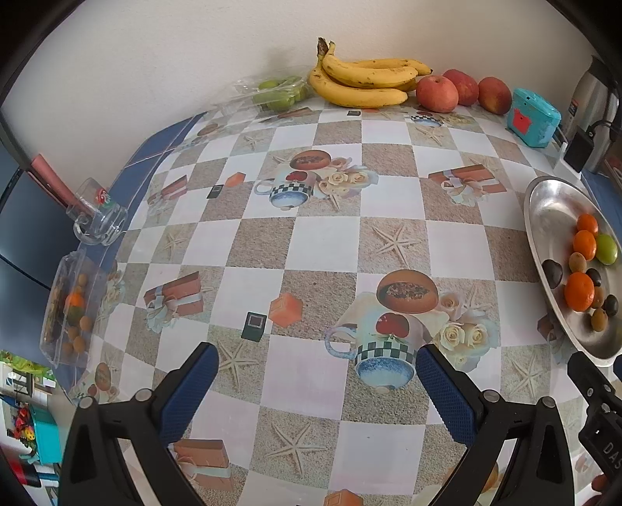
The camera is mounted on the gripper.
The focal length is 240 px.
- the surface at 414,123 distance from lens: 0.277 m
- the surface at 388,294 distance from lens: 0.191 m
- the surface at 336,141 distance from lens: 0.284 m
